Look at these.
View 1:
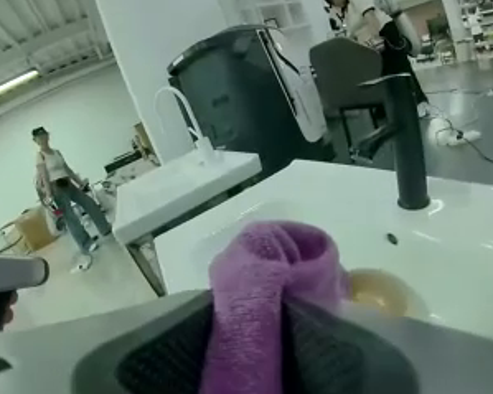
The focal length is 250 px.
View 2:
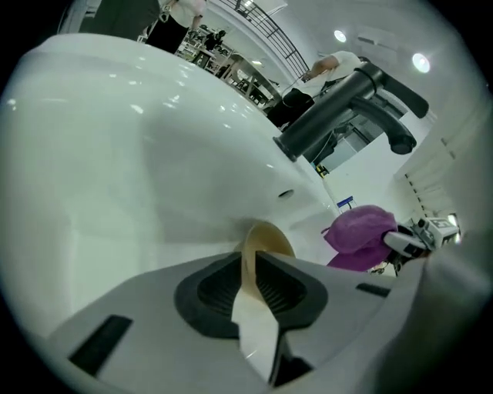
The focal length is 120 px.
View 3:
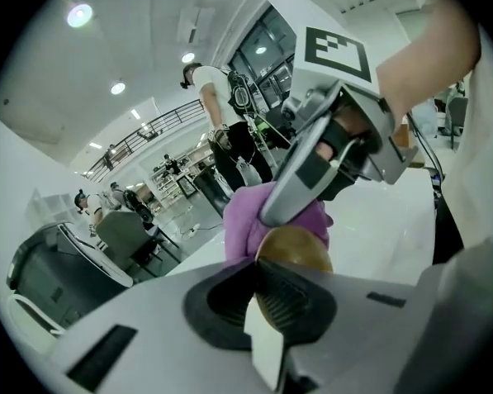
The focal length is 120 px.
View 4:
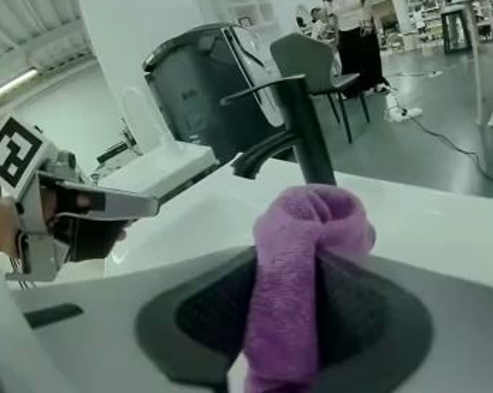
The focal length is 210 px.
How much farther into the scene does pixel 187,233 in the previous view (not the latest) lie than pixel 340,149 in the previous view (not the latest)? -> approx. 1534 mm
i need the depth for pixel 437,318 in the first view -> approx. 172 mm
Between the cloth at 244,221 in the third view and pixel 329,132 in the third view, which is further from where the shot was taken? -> the cloth at 244,221 in the third view
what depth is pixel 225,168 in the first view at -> approx. 723 mm
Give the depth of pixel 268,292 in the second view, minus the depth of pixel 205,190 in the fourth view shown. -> -421 mm
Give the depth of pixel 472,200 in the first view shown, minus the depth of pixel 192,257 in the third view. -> -63 mm
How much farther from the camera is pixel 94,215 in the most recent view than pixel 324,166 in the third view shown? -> 123 mm
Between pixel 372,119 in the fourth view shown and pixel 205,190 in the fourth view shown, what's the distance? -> approx. 1480 mm
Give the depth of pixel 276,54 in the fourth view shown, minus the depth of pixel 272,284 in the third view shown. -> 1017 mm
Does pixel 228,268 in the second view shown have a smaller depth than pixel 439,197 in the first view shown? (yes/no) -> yes
